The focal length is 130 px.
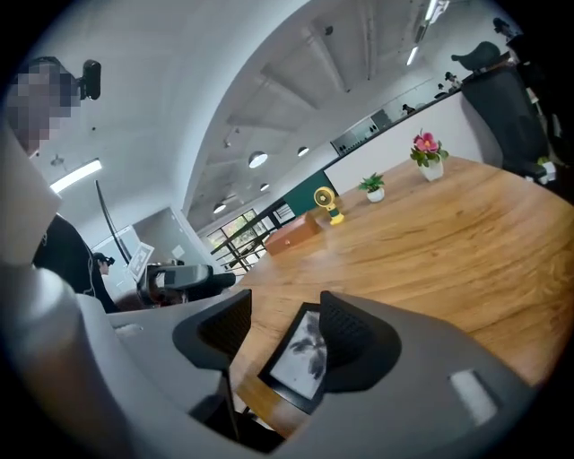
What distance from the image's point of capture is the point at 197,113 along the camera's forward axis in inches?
46.93

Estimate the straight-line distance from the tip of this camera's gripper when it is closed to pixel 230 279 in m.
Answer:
0.16

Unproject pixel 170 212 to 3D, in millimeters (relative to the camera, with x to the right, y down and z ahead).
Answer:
(-2521, -316, 2440)

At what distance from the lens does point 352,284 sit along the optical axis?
8.83 inches

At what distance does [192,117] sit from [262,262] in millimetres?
2034

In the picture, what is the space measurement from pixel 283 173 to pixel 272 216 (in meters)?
5.71

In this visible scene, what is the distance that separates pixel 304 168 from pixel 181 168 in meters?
5.34

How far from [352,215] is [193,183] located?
8.398 feet

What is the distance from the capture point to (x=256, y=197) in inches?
250.72

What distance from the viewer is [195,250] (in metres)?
2.59

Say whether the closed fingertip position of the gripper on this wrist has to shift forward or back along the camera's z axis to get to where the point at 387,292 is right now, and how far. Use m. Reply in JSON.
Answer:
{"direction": "forward", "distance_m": 0.056}

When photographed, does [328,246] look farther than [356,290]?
Yes

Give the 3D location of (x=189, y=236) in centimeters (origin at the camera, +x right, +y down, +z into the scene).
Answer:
(-207.1, 21.1, 256.0)

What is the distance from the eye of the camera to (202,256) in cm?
261.2

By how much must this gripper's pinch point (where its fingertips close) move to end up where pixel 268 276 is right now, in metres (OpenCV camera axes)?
(-0.057, 0.133, 0.375)

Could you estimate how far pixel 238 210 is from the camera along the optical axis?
5900 mm

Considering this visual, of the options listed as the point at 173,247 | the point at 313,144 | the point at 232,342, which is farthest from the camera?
the point at 313,144

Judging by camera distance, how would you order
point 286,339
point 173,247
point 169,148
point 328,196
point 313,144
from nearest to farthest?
point 286,339
point 328,196
point 169,148
point 173,247
point 313,144

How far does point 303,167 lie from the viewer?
6.17 metres

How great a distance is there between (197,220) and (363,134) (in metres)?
7.86

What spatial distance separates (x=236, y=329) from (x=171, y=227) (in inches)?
135.26

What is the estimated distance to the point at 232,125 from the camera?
2.94 m

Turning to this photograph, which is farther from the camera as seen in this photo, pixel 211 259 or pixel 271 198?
pixel 271 198

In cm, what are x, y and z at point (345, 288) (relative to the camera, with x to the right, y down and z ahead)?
(11.1, 11.5, 22.7)

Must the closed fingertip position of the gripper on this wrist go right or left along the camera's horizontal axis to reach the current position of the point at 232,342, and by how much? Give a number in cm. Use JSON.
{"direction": "left", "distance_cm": 2.6}

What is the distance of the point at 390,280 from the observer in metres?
0.18

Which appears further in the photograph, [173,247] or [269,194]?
[269,194]
